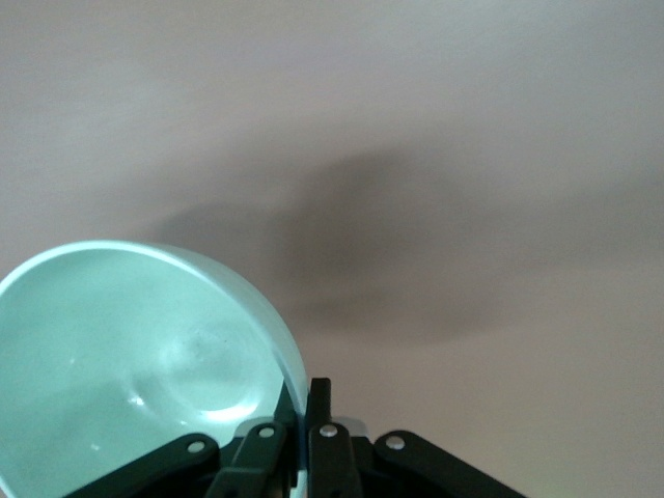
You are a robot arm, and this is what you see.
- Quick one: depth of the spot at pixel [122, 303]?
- 6.7 inches, roughly.
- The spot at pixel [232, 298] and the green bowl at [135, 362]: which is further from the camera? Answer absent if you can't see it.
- The green bowl at [135, 362].
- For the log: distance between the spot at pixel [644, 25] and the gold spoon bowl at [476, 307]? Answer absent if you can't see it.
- absent
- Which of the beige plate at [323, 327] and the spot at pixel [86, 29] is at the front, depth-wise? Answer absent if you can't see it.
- absent
